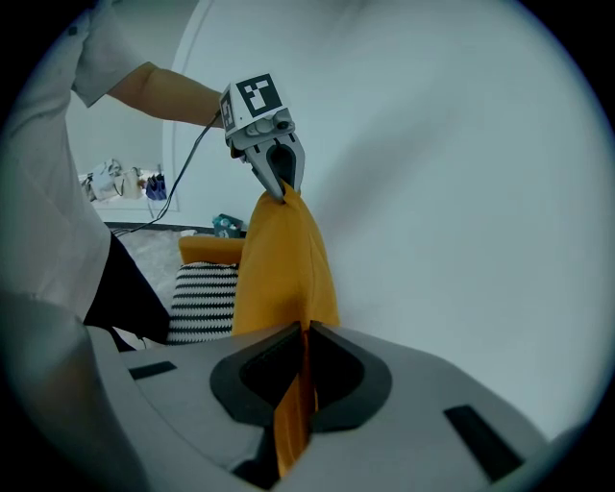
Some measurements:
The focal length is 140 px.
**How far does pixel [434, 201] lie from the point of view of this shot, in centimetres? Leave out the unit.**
22.7

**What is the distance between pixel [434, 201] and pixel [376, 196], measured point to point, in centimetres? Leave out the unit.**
15.8

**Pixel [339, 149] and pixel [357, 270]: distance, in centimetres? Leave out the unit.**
46.7

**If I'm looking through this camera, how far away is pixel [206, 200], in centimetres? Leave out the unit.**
119.3

